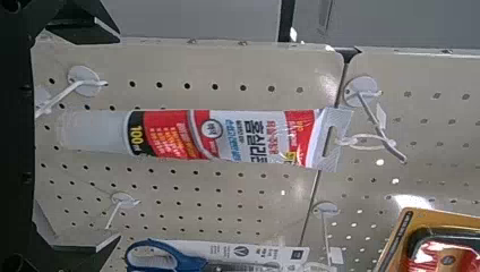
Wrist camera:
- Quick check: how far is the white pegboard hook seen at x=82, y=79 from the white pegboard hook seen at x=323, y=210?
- About 0.333 metres.
